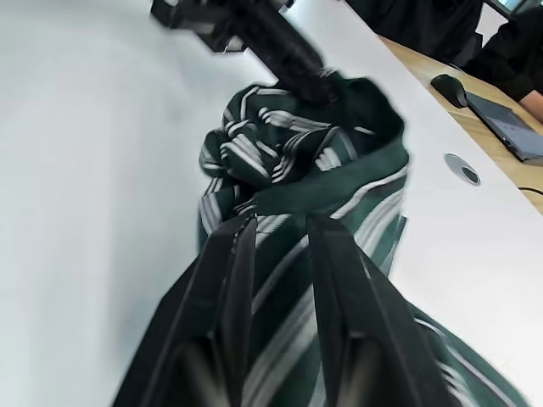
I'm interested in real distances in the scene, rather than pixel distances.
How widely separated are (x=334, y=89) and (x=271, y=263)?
4.45 inches

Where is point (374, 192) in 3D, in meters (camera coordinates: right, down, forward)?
(0.051, -0.012, 0.130)

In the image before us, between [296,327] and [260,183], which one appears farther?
[260,183]

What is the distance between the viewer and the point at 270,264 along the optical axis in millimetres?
112

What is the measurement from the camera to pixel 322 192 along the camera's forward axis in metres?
0.122

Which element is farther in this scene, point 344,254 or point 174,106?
point 174,106

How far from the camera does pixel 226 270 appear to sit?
65 mm

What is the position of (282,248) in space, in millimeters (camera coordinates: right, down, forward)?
(4, 15, 113)

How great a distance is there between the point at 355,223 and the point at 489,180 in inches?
14.47

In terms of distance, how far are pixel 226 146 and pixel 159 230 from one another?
6.3 centimetres

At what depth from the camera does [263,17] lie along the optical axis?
0.156m

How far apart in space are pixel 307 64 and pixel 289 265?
121 millimetres

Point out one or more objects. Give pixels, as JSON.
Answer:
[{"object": "T-shirt", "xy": [297, 161]}]

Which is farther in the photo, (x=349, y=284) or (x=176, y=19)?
(x=176, y=19)

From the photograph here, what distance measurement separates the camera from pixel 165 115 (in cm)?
19.9

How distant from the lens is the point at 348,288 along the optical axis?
61mm

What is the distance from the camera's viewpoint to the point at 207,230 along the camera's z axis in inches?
5.26

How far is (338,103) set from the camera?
0.508ft
